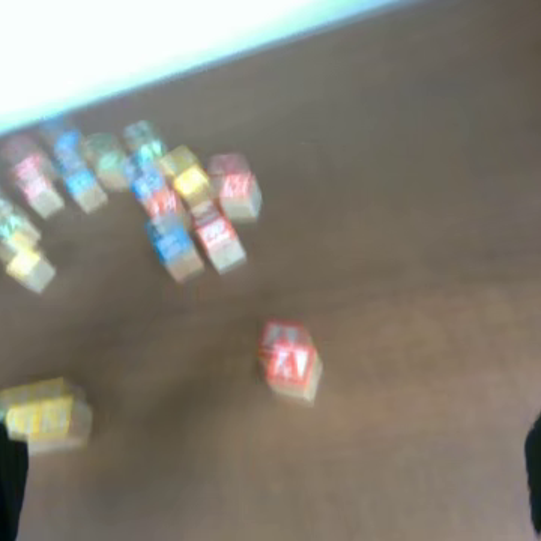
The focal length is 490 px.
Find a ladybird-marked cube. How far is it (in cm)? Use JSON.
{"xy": [290, 359], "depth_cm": 34.2}
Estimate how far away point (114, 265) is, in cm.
48.9
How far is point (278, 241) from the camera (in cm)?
44.7
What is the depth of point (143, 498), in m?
0.35
